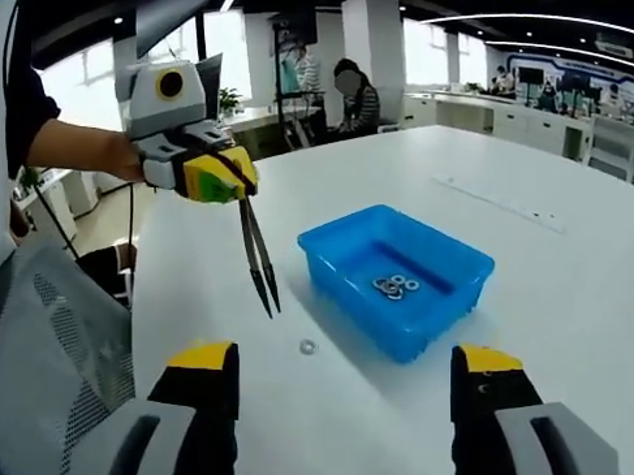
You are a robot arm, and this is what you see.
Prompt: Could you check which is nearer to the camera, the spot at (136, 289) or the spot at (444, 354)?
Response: The spot at (444, 354) is closer to the camera.

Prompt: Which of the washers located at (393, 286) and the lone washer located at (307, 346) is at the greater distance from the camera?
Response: The washers, by depth.

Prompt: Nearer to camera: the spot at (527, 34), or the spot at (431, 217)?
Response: Going with the spot at (431, 217).

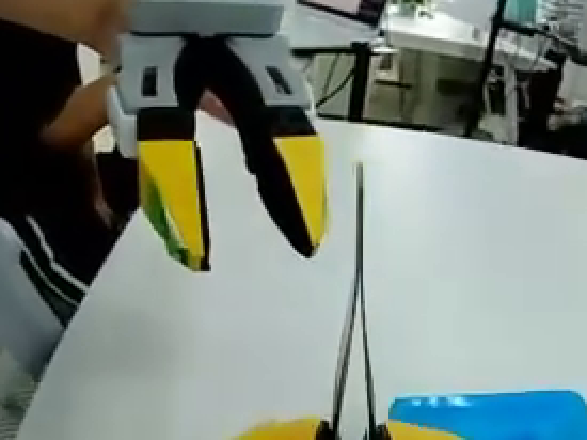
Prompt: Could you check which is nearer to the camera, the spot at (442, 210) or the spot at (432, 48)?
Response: The spot at (442, 210) is closer to the camera.

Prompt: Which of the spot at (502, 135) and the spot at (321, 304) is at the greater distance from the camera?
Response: The spot at (502, 135), by depth.

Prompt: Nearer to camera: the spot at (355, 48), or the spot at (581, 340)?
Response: Going with the spot at (581, 340).

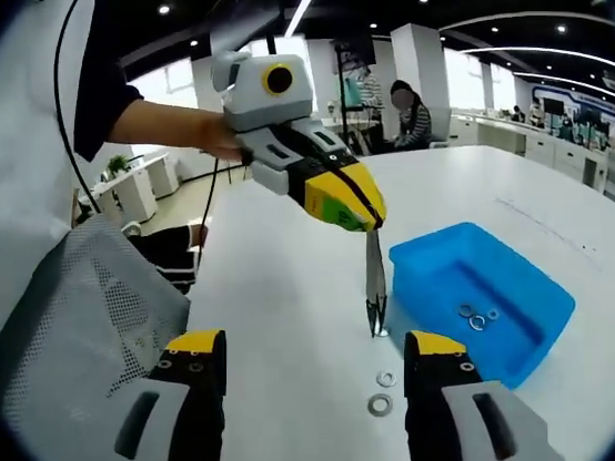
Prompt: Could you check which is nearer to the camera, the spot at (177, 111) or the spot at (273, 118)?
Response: The spot at (273, 118) is closer to the camera.

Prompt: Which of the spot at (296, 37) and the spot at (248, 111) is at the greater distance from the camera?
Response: The spot at (296, 37), by depth.

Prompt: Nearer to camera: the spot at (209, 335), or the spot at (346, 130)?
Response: Going with the spot at (209, 335).

